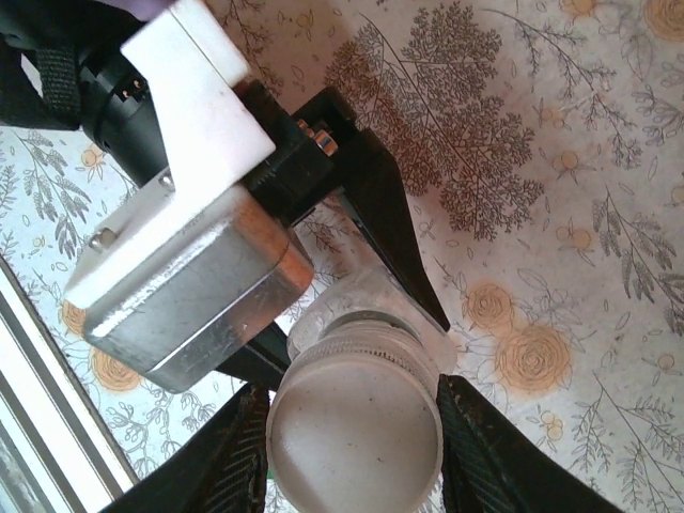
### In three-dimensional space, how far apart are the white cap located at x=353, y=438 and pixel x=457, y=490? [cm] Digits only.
2.3

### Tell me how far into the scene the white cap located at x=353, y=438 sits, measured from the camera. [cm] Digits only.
8.9

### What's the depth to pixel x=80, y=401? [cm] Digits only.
27.7

